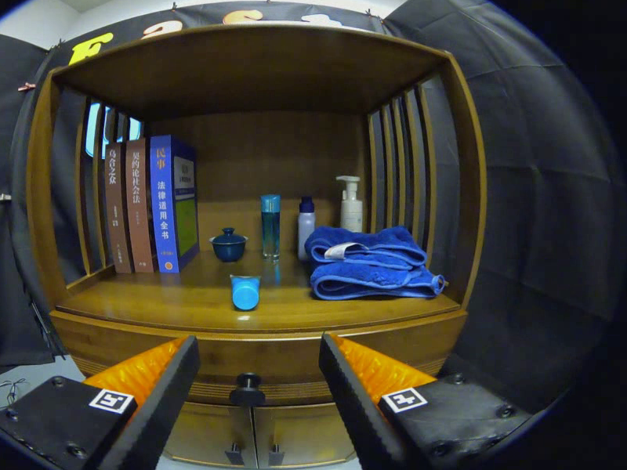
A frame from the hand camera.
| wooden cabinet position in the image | x=256, y=181 |
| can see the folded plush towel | Yep. |
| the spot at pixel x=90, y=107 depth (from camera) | 25.1 centimeters. |
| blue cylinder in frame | Yep. |
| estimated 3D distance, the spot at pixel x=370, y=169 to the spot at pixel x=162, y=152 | 43.9 centimeters. |
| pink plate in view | Nope. |
